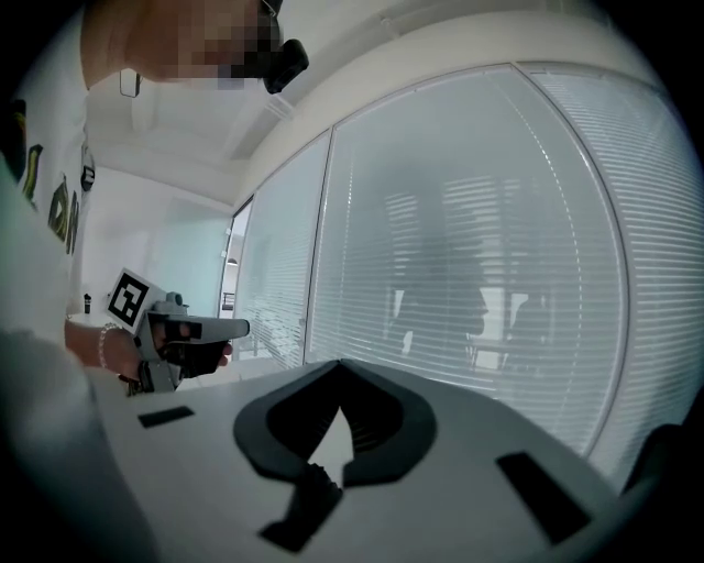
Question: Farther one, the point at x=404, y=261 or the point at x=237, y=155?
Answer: the point at x=237, y=155

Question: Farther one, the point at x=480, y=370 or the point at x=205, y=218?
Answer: the point at x=205, y=218

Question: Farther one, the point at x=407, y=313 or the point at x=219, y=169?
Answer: the point at x=219, y=169

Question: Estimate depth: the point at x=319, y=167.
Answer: 852 mm

